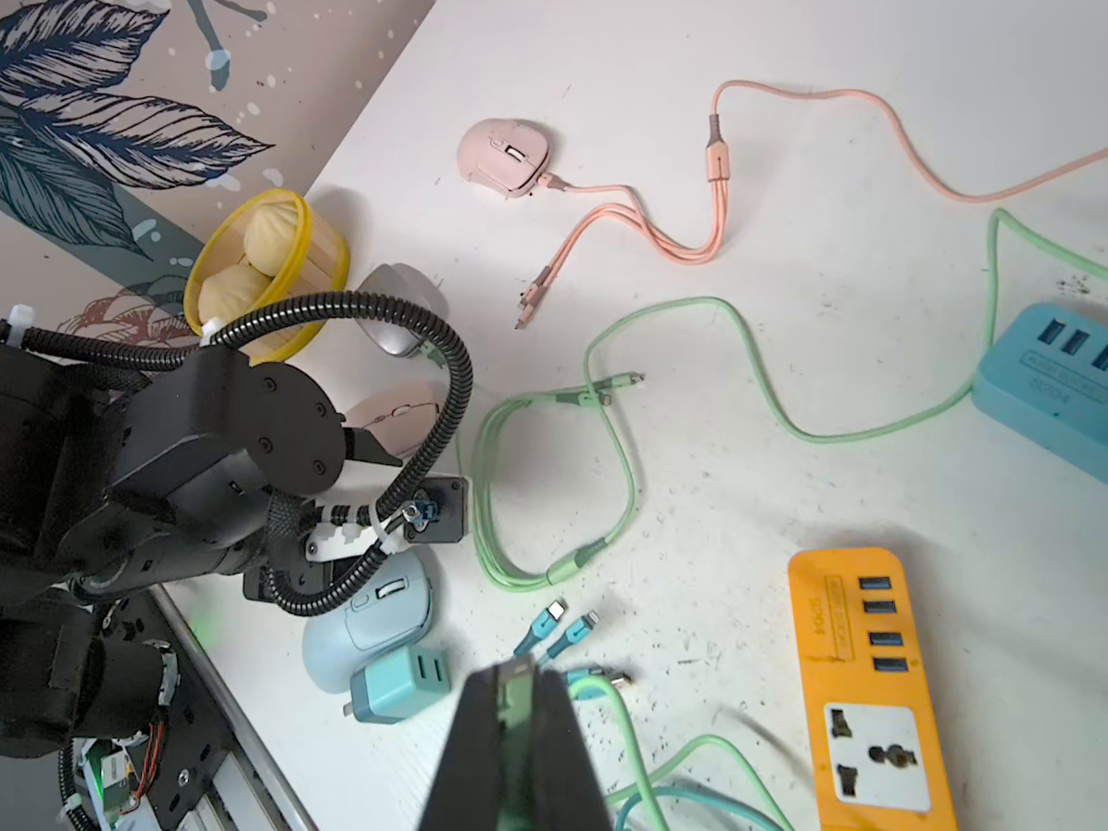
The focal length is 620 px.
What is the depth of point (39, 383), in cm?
25.2
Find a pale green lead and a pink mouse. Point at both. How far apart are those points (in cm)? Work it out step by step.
Pale green lead: at (510, 802), depth ≈ 7.1 cm
Pink mouse: at (506, 157), depth ≈ 54.2 cm
Difference across the image ≈ 20.3 cm
Depth difference = 54.2 − 7.1 = 47.1 cm
Straight-line distance = √(difference across the image² + depth difference²) = √(20.3² + 47.1²) = 51.3 cm
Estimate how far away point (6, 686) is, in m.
0.391
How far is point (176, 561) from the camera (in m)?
0.279
